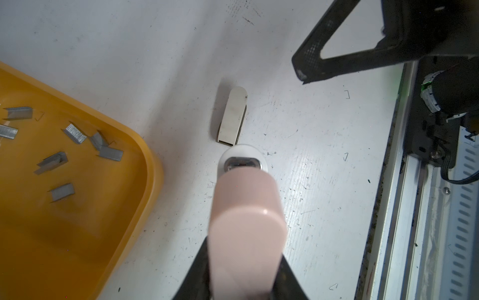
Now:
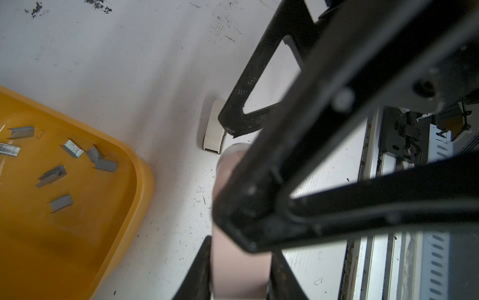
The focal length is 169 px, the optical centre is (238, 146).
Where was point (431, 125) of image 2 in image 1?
[460, 127]
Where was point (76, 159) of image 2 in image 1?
[78, 145]
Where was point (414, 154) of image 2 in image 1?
[442, 158]
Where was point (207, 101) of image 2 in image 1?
[221, 89]
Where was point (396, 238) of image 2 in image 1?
[416, 245]
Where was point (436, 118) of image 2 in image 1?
[466, 120]
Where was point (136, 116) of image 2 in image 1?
[144, 101]
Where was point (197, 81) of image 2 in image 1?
[210, 66]
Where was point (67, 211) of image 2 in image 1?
[69, 201]
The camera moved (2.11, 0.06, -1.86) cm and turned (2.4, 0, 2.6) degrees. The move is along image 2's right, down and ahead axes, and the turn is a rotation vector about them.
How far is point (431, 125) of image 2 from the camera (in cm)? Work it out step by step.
Match in image 1: (460, 127)
Lens distortion: small
Without the rotation = (460, 127) rotated by (-2.4, 0, -2.6) degrees = (458, 124)
Shift in x = 458 − 431 = 27 px
Pixels from centre = 458 − 238 = 220 px
Depth = (focal length × move right − pixels from centre × move ahead) ÷ shift = (169 × 2.11 − 220 × (-1.86)) ÷ 27 = (356.59 − (-409.2)) ÷ 27 = 765.79 ÷ 27 = 28.4 cm
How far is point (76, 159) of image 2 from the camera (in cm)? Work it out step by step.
Match in image 1: (78, 145)
Lens distortion: small
Without the rotation = (78, 145) rotated by (-2.4, 0, -2.6) degrees = (78, 159)
Shift in x = 78 − 76 = 2 px, too small to triangulate
Depth ≈ 22.6 cm
